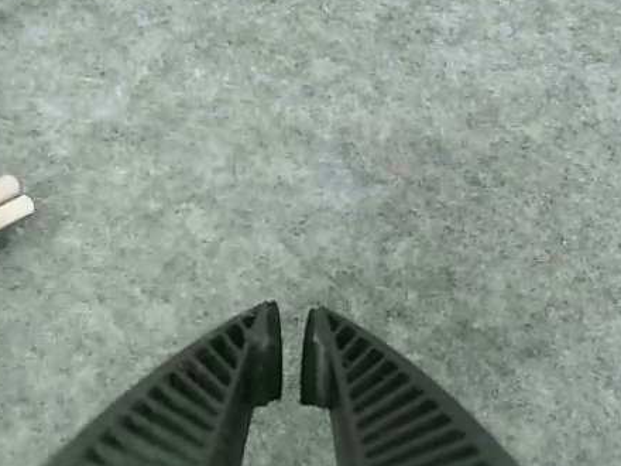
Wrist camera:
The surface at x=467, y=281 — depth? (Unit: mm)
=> 190
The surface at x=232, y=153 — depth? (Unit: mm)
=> 202
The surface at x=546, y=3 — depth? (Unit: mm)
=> 241
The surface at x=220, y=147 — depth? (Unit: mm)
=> 202
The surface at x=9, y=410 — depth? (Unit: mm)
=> 166
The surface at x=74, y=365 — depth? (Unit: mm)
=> 172
